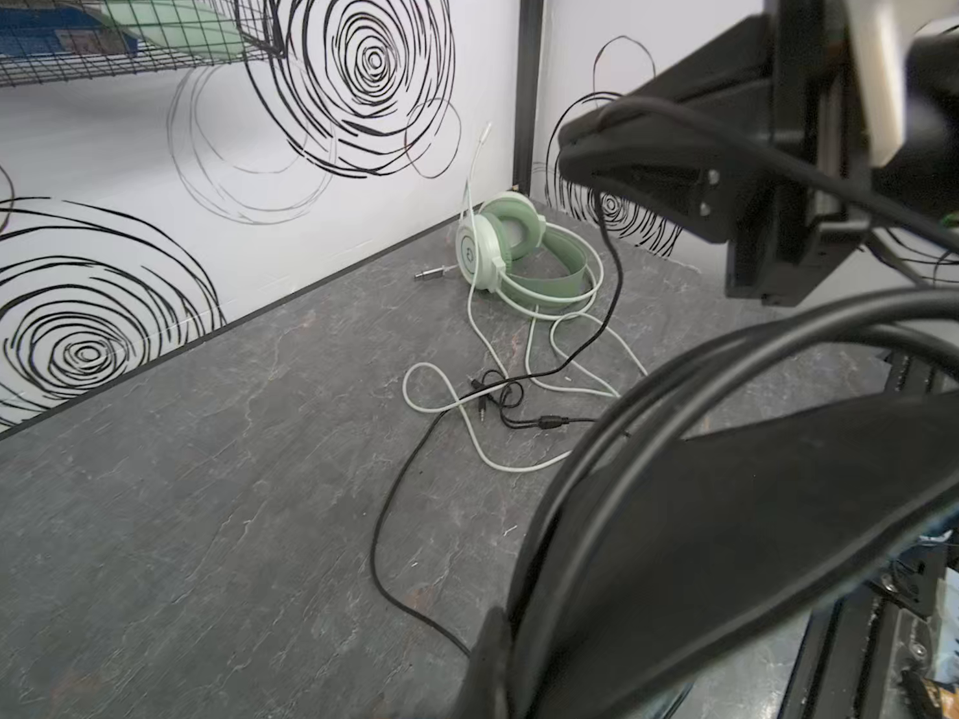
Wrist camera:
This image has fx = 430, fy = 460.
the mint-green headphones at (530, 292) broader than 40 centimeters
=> Nope.
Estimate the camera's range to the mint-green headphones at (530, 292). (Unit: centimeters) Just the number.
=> 59.8
